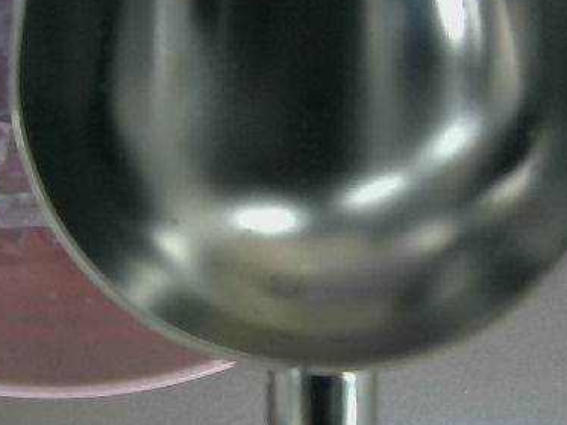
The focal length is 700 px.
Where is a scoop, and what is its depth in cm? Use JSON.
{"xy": [317, 122], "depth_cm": 13.6}
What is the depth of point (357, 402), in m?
0.104
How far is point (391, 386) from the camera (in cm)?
29.1
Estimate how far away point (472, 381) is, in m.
0.296
